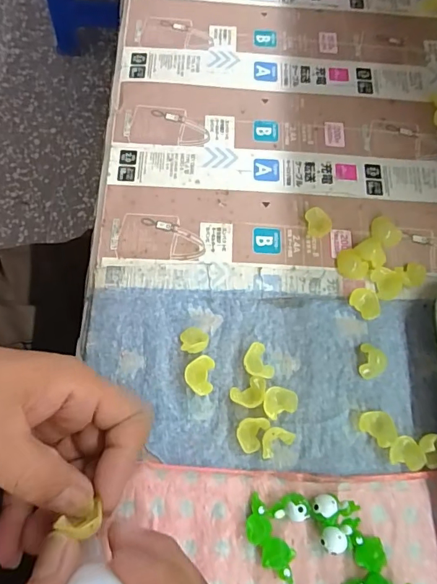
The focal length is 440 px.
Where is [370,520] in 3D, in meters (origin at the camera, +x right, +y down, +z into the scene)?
(0.092, 0.138, 0.263)

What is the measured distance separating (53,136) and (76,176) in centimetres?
15.0

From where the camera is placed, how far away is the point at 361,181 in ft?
1.123

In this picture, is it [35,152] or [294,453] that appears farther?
[35,152]

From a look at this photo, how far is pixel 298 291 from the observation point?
1.009ft

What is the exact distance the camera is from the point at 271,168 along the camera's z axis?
1.110 feet

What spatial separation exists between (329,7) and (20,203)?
3.135 feet

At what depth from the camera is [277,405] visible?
0.279m

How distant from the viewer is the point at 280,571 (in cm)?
24.8

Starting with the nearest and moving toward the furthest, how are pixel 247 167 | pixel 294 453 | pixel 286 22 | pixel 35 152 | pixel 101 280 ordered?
1. pixel 294 453
2. pixel 101 280
3. pixel 247 167
4. pixel 286 22
5. pixel 35 152

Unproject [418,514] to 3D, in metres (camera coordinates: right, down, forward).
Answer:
(0.122, 0.136, 0.267)

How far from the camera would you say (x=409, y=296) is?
0.313 metres

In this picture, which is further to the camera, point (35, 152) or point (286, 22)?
point (35, 152)

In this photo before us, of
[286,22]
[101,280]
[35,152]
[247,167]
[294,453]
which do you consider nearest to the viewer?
[294,453]

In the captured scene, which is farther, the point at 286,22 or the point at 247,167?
the point at 286,22

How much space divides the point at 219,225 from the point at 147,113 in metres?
0.115

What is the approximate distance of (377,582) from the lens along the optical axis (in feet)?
0.804

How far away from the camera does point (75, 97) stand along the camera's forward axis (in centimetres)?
126.2

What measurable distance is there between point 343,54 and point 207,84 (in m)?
0.125

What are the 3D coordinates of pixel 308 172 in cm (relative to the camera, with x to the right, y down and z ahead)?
(7.0, -9.3, 34.0)

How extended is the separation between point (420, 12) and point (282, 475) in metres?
0.421

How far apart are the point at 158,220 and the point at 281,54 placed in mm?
189

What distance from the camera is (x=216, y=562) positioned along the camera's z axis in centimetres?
25.4
